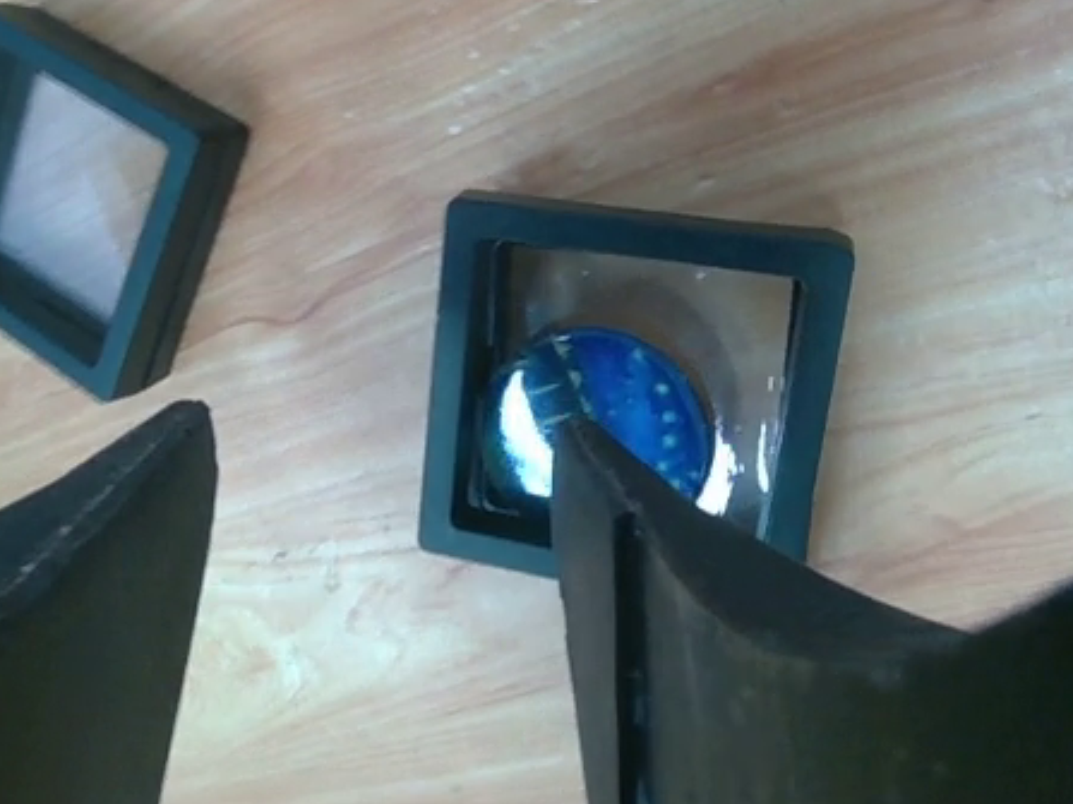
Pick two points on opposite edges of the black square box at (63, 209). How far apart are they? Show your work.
Real span: about 7.1 cm
Endpoints: (18, 341), (117, 53)
Span in the image = sqrt((117 - 18)^2 + (341 - 53)^2) = 305 px
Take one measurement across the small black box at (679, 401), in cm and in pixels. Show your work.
Real span: about 7.0 cm
Endpoints: (434, 374), (825, 418)
Span in the image = sqrt((825 - 434)^2 + (418 - 374)^2) = 393 px
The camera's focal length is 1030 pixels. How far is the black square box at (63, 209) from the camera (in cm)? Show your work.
Distance = focal length * real span / span in the image = 1030 * 7.1 / 305 = 24.0 cm
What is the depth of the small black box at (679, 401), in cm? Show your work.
Distance = focal length * real span / span in the image = 1030 * 7.0 / 393 = 18.3 cm
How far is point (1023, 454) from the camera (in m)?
0.18
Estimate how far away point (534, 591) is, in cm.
22.2
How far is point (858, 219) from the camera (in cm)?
18.0
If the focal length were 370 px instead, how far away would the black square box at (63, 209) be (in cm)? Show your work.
Distance = focal length * real span / span in the image = 370 * 7.1 / 305 = 8.6 cm
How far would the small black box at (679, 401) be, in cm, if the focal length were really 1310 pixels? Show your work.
Distance = focal length * real span / span in the image = 1310 * 7.0 / 393 = 23.3 cm
